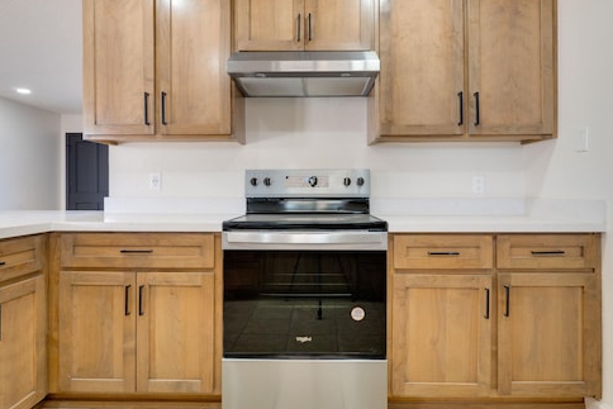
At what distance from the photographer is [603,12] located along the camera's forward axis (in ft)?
5.99

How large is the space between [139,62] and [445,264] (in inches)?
73.9

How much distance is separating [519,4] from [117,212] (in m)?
2.60

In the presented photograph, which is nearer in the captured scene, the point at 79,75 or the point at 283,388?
the point at 283,388

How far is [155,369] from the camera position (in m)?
1.96

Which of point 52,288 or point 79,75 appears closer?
point 52,288

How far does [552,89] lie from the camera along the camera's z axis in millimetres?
2140

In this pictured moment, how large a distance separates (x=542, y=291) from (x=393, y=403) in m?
0.88

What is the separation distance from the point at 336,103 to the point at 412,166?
61 centimetres

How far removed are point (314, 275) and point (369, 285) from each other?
26 centimetres

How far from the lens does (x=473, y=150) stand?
2.51m

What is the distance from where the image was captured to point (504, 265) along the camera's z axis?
1901 millimetres

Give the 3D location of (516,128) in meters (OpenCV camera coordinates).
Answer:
(1.13, -0.41, 2.17)

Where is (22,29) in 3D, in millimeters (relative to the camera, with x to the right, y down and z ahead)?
(-2376, -1464, 3360)

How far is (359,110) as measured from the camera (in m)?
2.49

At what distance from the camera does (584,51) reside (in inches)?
77.0

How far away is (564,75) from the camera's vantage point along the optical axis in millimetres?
2100

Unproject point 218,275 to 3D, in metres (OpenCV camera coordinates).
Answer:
(-0.41, 0.33, 1.94)

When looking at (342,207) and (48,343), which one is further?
(342,207)

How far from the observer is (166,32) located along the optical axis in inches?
84.6

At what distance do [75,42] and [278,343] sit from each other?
3379 mm
